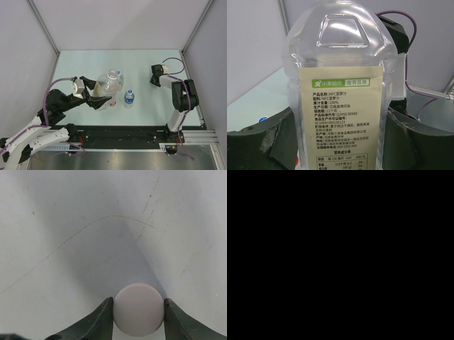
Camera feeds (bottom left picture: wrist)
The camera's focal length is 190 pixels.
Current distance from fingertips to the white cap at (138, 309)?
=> 0.6 inches.
